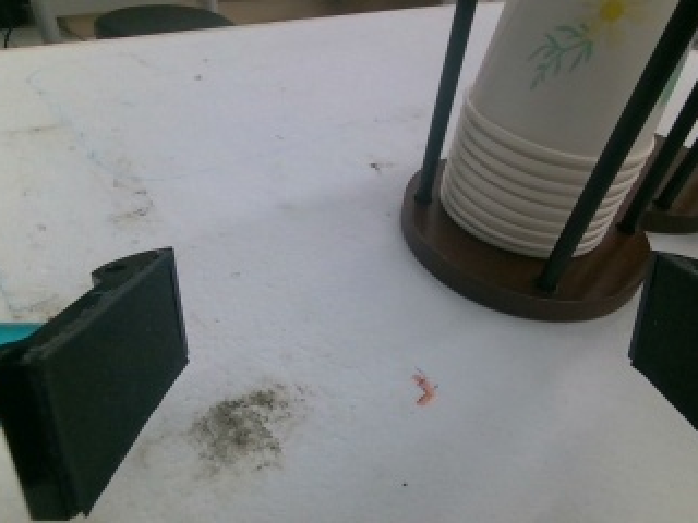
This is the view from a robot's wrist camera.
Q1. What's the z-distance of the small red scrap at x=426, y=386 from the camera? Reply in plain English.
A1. Maybe 5.8 inches.

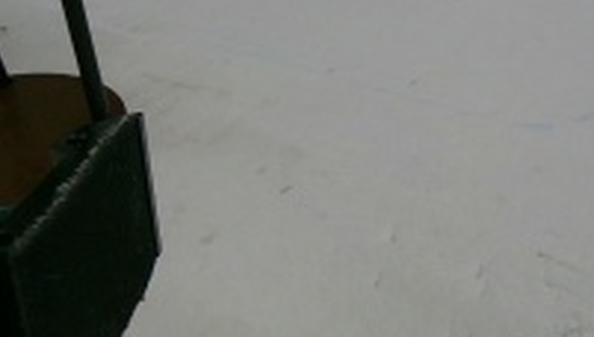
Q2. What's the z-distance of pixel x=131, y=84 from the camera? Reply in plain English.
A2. Maybe 11.4 inches.

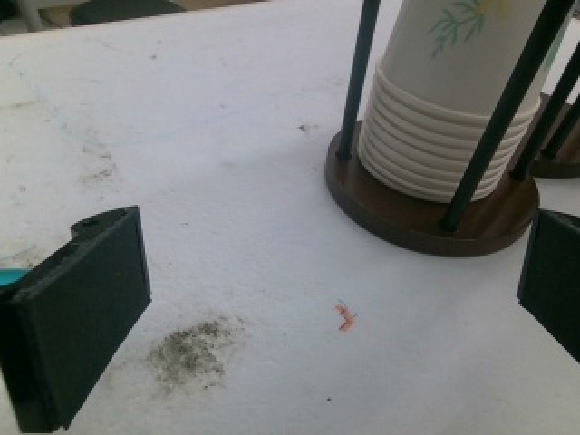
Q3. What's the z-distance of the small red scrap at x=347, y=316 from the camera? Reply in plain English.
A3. Maybe 5.7 inches.

